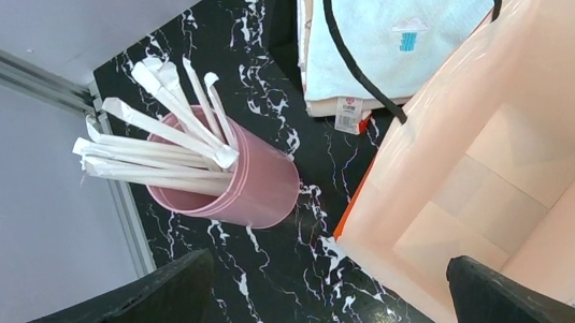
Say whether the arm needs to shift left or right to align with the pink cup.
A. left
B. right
A. left
